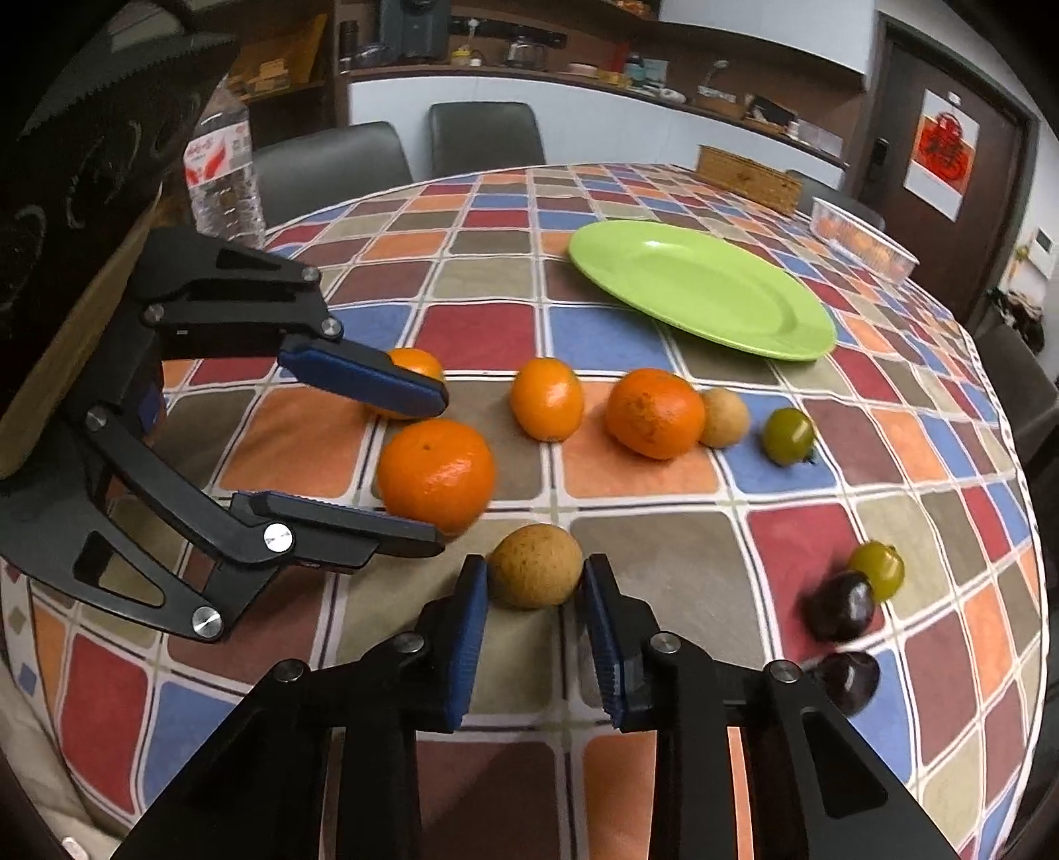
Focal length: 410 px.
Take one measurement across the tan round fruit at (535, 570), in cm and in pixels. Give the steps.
Actual size ≈ 2.5 cm
Edges: (535, 524), (535, 608)
Apparent size = 608 - 524 = 84 px
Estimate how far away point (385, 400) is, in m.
0.133
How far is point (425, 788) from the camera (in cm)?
8.4
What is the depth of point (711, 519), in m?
0.151
